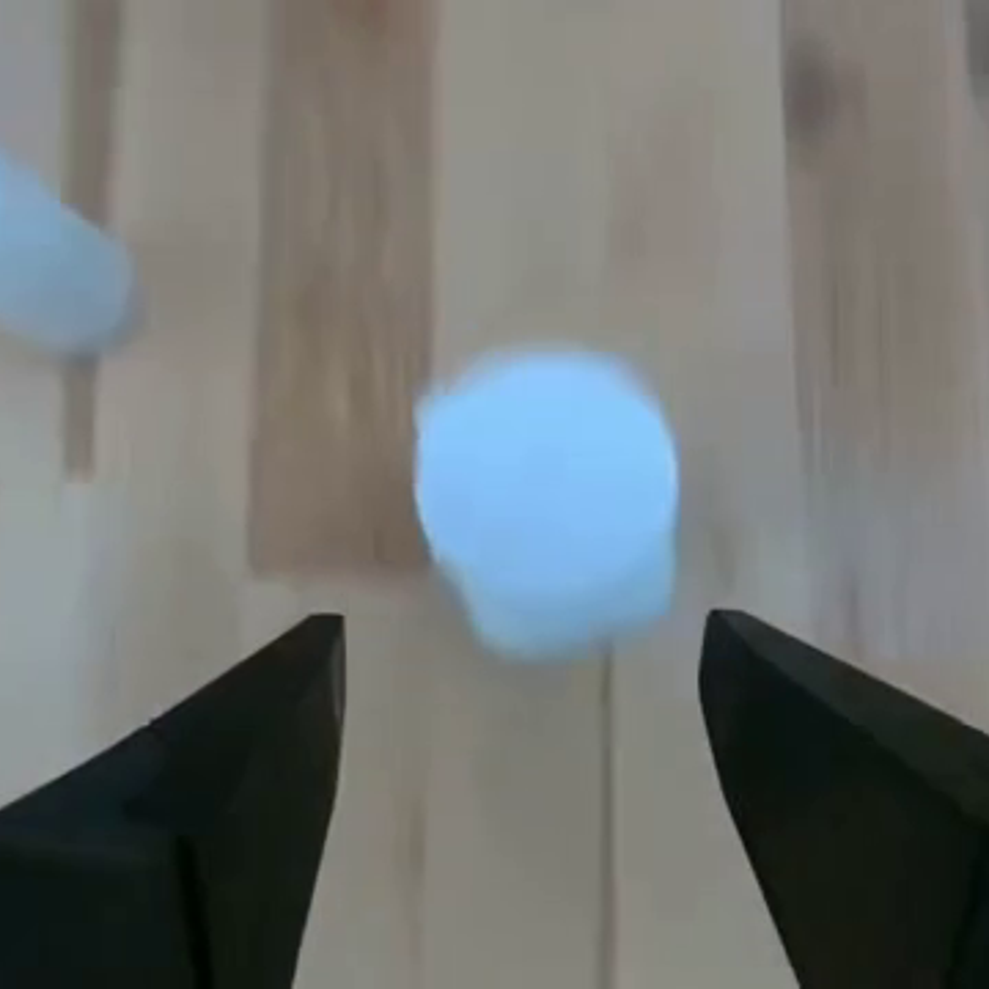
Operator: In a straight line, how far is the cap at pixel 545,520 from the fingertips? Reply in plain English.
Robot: The cap at pixel 545,520 is located 29 millimetres from the end effector's fingertips.
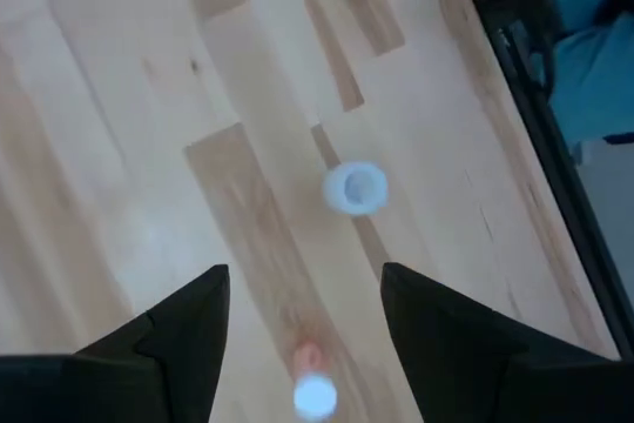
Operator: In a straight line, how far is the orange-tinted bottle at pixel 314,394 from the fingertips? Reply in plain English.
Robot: The orange-tinted bottle at pixel 314,394 is located 147 millimetres from the end effector's fingertips.
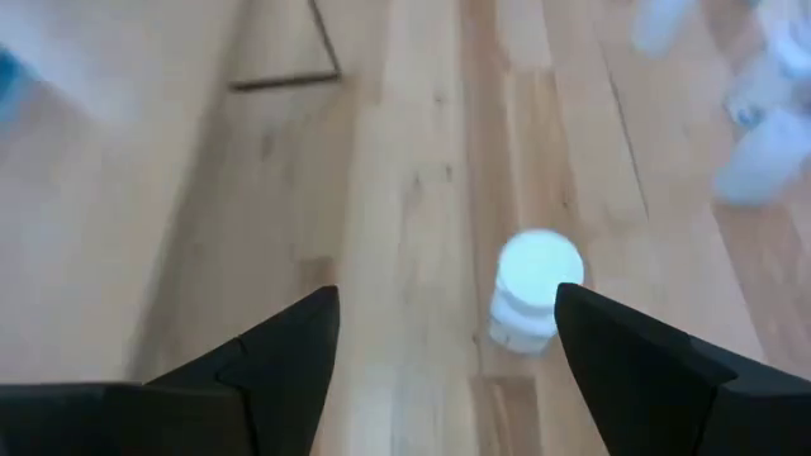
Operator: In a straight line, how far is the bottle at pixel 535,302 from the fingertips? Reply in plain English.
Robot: The bottle at pixel 535,302 is located 92 millimetres from the end effector's fingertips.
